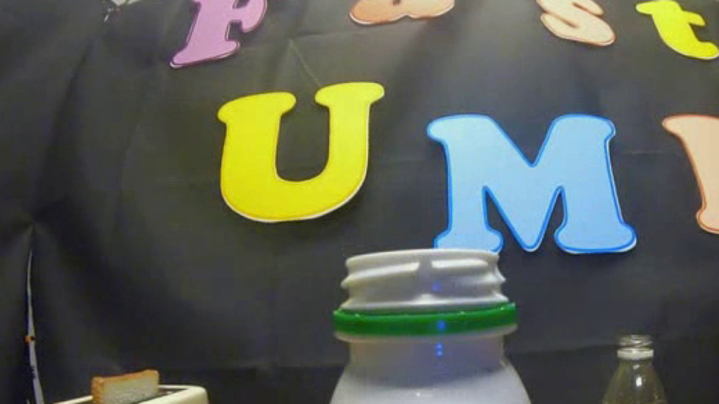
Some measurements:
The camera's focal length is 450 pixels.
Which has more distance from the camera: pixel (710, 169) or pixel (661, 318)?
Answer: Pixel (710, 169).
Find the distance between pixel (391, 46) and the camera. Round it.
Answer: 0.92 m.
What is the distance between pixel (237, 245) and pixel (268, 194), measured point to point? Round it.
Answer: 0.11 m.
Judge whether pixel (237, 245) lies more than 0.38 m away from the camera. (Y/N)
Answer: Y.
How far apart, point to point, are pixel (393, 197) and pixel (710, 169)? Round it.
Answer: 0.62 m.
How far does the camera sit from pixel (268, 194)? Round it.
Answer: 0.80 m.
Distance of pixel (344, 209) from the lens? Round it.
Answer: 0.77 m.
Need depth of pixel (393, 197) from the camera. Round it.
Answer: 0.77 m.
